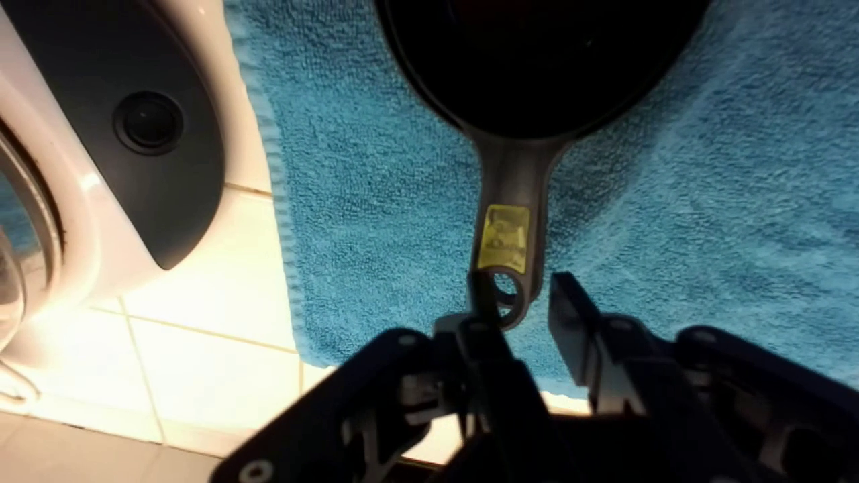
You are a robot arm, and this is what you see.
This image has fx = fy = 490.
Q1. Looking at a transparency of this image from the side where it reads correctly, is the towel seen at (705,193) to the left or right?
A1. Right.

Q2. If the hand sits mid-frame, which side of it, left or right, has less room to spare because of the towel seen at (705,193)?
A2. Right.

